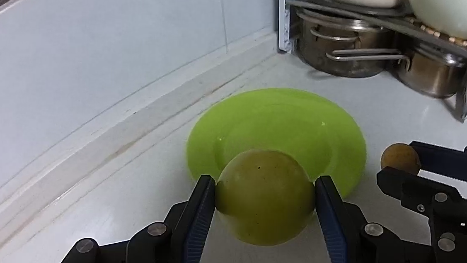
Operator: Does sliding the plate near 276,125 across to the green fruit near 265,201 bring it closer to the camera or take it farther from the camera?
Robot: closer
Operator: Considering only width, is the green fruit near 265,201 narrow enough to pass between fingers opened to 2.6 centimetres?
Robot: nope
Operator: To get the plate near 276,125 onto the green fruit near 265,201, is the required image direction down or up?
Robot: down
